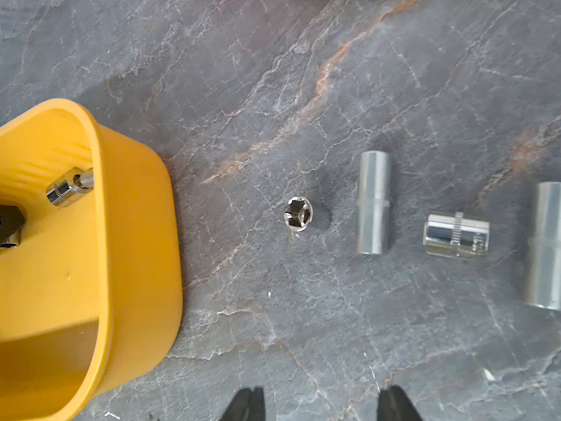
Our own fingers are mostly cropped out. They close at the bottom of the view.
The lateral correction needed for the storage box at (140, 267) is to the left.
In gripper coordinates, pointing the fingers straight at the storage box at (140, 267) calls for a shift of 9.7 centimetres to the left and 3.1 centimetres down.
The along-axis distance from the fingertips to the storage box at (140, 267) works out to 9.6 centimetres.
